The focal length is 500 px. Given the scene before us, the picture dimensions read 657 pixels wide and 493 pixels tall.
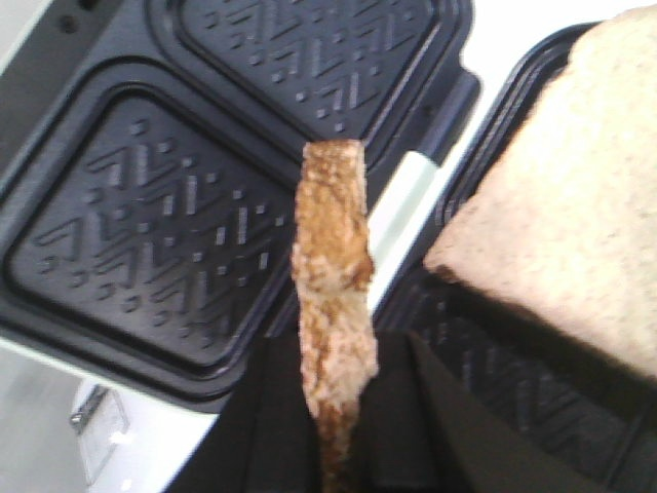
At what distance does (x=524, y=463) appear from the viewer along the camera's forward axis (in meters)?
0.07

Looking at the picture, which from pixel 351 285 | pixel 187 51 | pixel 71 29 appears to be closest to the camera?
pixel 351 285

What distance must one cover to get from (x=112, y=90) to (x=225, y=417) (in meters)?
0.16

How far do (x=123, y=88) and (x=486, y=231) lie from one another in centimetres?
15.5

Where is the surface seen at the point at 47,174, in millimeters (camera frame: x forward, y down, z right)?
(198, -24, -108)

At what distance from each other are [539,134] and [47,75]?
7.56 inches

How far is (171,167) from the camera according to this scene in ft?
0.72

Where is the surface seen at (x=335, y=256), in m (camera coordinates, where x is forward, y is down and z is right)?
(0.094, 0.004, 0.002)

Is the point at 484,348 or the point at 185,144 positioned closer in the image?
the point at 484,348

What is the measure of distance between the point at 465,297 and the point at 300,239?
13.4cm

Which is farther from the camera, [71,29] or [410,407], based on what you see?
[71,29]

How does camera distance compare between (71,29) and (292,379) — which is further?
(71,29)

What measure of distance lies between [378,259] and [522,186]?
0.277ft

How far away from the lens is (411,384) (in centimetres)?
10.2

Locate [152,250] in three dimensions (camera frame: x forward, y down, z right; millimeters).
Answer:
(220, 7, -75)

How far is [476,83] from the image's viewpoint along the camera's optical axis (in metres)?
0.27

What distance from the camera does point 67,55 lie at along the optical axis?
0.19 metres

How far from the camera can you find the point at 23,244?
0.20 m

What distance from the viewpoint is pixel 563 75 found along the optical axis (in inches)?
8.26

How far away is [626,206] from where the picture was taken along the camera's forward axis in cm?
16.2

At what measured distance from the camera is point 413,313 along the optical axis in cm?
23.0

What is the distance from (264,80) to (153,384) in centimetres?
14.5

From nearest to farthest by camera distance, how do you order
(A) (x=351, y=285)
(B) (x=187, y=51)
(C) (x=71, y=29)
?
(A) (x=351, y=285), (C) (x=71, y=29), (B) (x=187, y=51)
